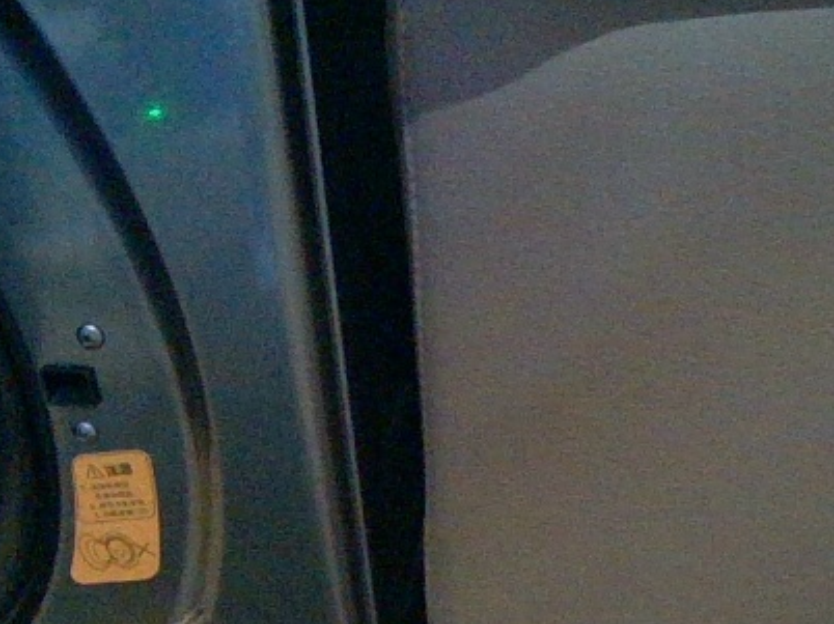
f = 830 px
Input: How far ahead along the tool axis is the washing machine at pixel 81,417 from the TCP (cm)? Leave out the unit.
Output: 17.0
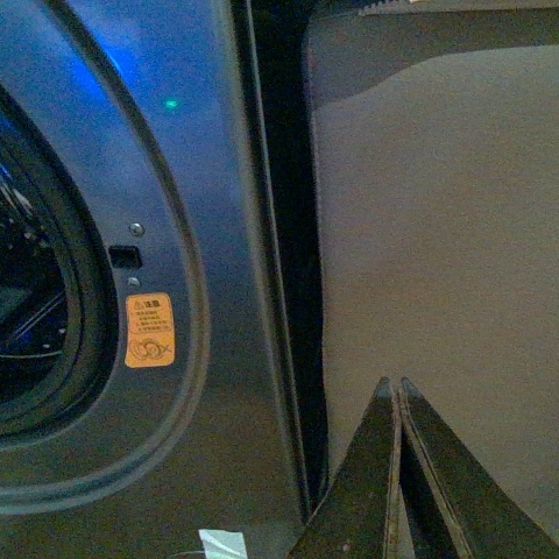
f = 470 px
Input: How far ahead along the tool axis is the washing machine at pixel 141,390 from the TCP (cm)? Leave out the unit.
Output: 17.2
